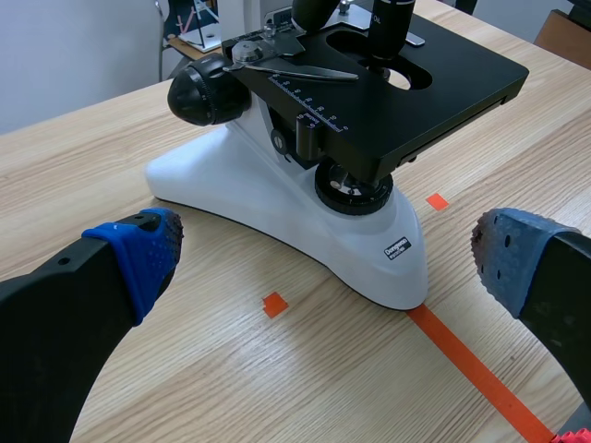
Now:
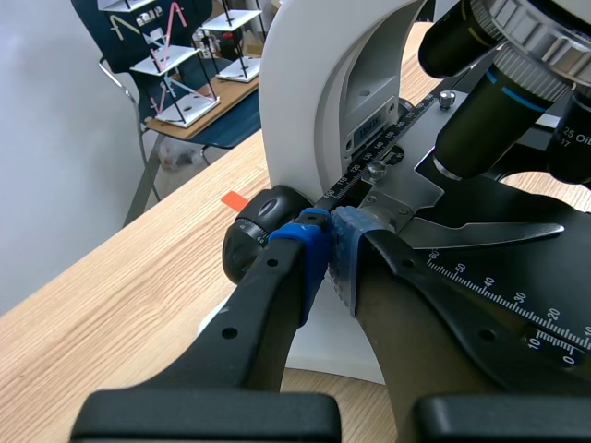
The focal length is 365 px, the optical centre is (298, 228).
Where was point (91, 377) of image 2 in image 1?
[59, 189]
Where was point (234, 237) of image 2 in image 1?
[180, 76]
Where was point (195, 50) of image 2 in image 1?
out of view
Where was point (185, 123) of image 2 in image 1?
[203, 47]
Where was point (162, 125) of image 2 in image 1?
[182, 44]
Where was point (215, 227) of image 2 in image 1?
hidden
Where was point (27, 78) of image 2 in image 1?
out of view
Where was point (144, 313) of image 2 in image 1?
[113, 158]
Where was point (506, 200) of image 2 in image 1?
[340, 60]
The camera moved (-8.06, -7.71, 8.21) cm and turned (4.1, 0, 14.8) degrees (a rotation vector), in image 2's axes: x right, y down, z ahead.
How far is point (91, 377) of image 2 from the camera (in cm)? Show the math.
Match in image 1: (59, 189)
Lens distortion: small
Corrected for the turn = (59, 189) rotated by (-4.1, 0, -14.8) degrees = (60, 277)
Disparity in y = 277 − 377 = -100 px
Pixels from centre = 277 − 228 = 49 px
Depth = (focal length × move down − pixels from centre × move ahead) ÷ disparity = (365 × (-7.71) − 49 × 8.21) ÷ (-100) = (-2814.15 − 402.29) ÷ (-100) = -3216.44 ÷ (-100) = 32.2 cm
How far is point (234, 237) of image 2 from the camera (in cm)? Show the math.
Match in image 1: (180, 76)
Lens distortion: small
Corrected for the turn = (180, 76) rotated by (-4.1, 0, -14.8) degrees = (152, 139)
Disparity in y = 139 − 237 = -98 px
Pixels from centre = 139 − 228 = -89 px
Depth = (focal length × move down − pixels from centre × move ahead) ÷ disparity = (365 × (-7.71) − (-89) × 8.21) ÷ (-98) = (-2814.15 − (-730.69)) ÷ (-98) = -2083.46 ÷ (-98) = 21.3 cm
